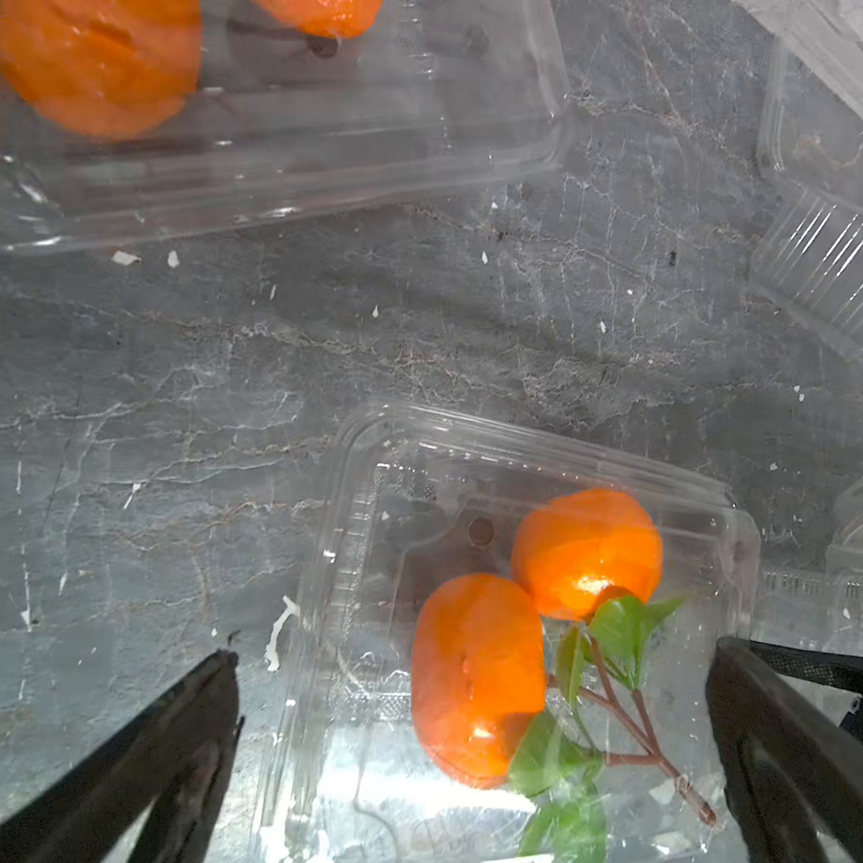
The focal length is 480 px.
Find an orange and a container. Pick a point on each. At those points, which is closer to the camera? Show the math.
Orange: pixel (477, 642), depth ≈ 16.3 cm
Container: pixel (444, 477), depth ≈ 21.0 cm
Depths: 16.3 < 21.0
Closer to the camera: orange
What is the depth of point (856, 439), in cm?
34.6
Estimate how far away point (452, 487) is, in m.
0.212
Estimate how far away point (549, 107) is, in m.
0.239
